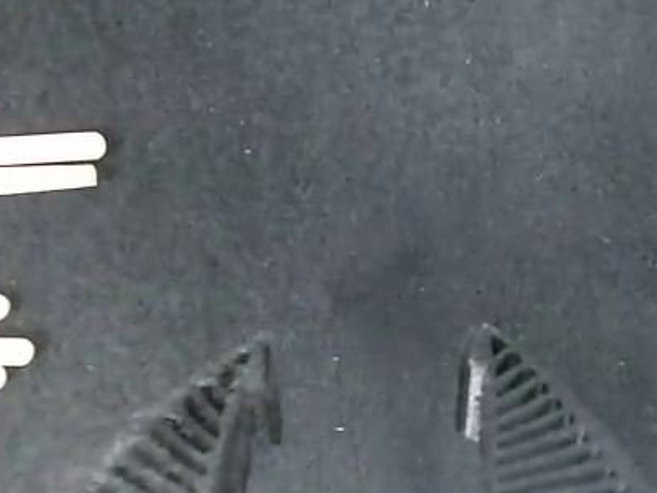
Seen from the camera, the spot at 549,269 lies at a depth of 16 cm.
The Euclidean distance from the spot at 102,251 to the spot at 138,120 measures 3 cm.
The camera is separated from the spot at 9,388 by 16 cm.
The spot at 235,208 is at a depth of 16 cm.
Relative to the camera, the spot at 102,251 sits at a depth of 16 cm.
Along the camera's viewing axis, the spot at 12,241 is 16 cm out.
